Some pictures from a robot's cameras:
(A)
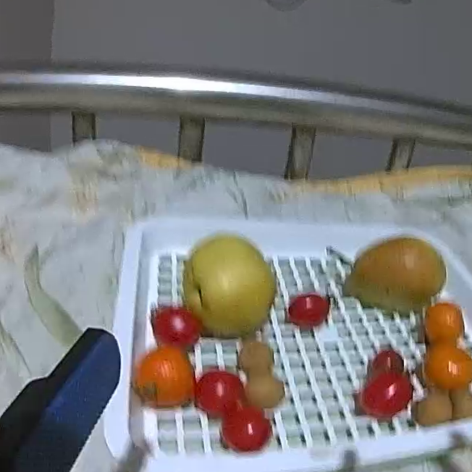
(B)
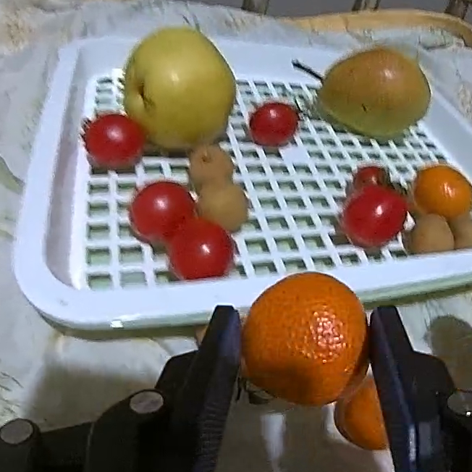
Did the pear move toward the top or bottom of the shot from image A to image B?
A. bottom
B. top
B
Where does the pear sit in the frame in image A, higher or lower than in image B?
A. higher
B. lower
B
